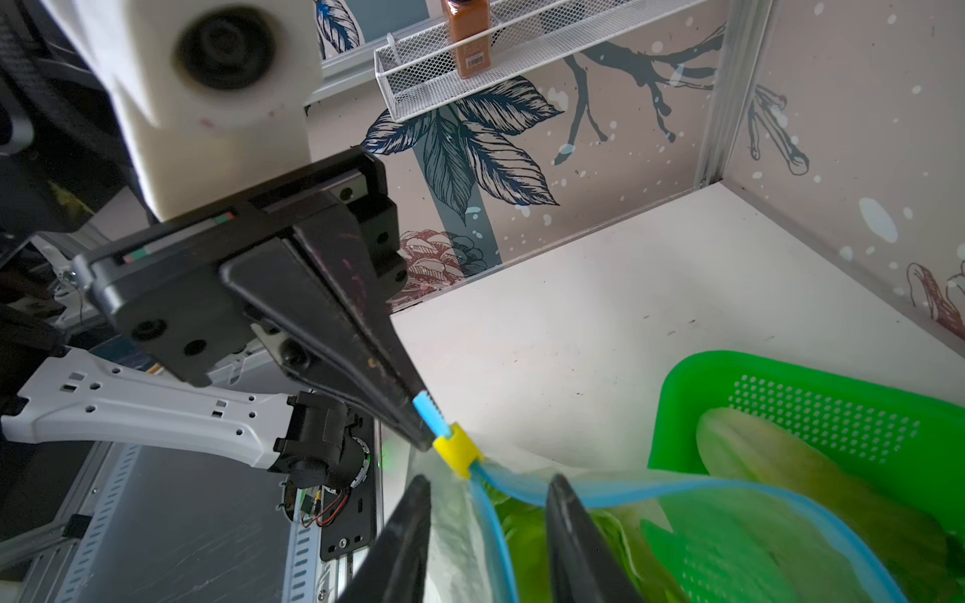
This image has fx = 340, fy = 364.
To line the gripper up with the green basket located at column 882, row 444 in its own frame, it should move 37.8 cm to the right and 17.3 cm down.
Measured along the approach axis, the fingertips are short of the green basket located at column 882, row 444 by 17.0 cm.
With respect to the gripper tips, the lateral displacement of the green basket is 37.8 cm to the right.
